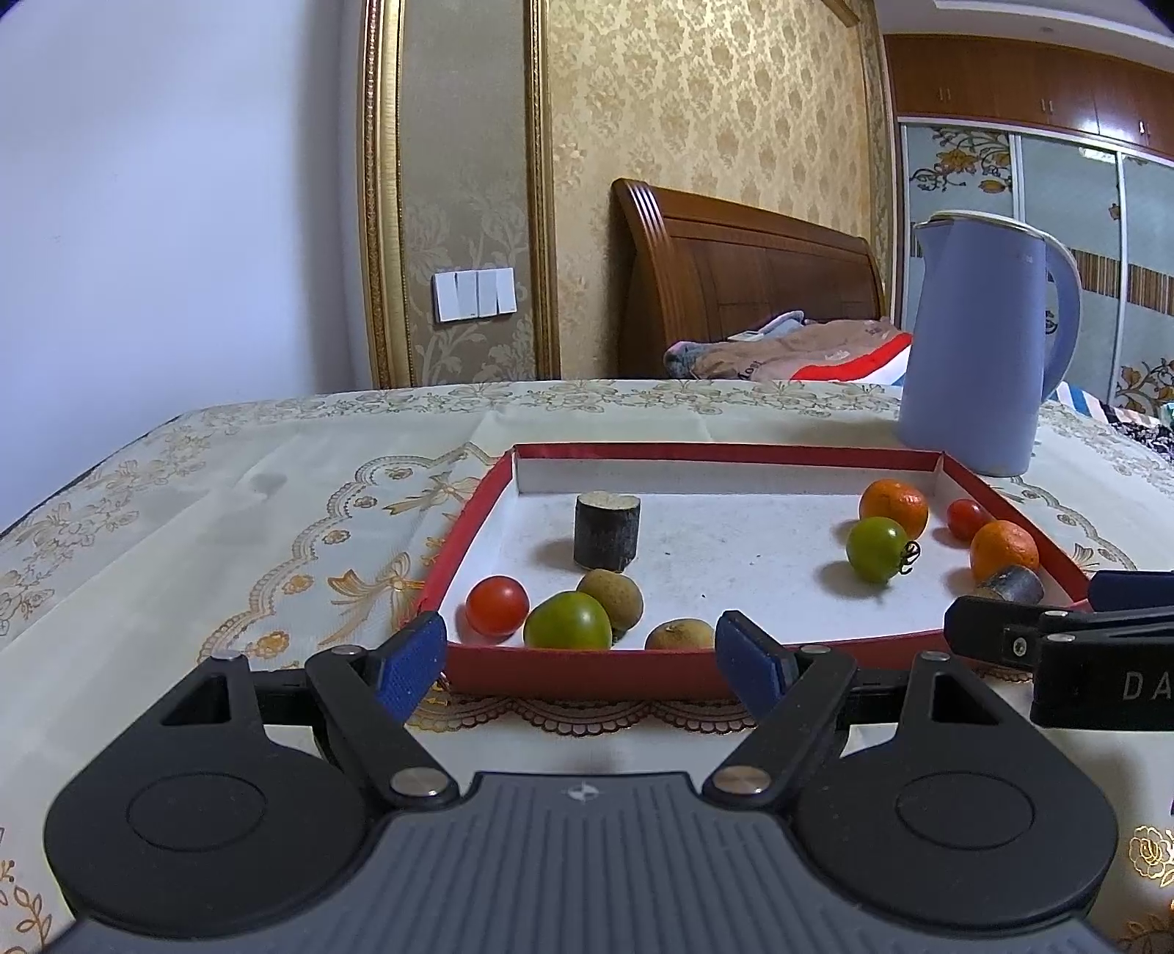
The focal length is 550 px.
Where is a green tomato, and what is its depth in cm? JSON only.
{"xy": [572, 621], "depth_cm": 20.1}
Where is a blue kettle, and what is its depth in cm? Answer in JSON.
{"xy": [980, 376], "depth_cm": 37.6}
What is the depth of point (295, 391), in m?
0.859
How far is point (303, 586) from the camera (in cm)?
26.9
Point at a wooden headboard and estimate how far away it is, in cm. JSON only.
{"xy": [715, 269], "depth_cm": 135.8}
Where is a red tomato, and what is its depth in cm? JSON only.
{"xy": [495, 604], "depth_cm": 22.5}
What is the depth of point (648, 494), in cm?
35.9
